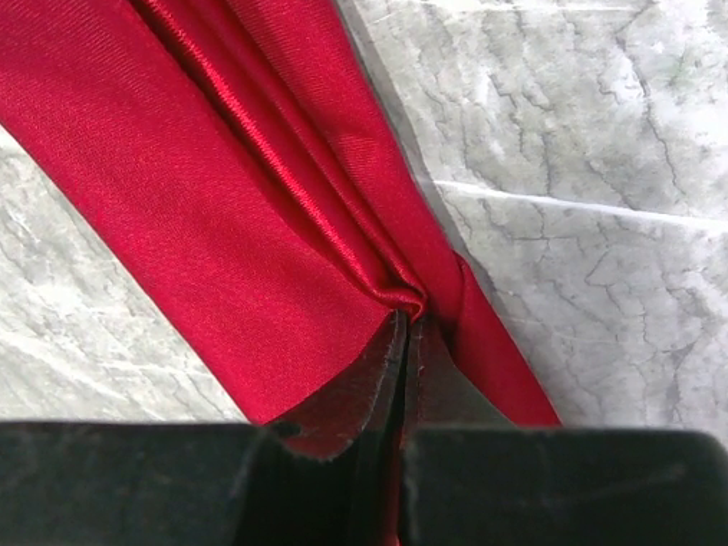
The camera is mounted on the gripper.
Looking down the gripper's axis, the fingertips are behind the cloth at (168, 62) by 29 millimeters.
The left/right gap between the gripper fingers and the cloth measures 52 millimeters to the left.
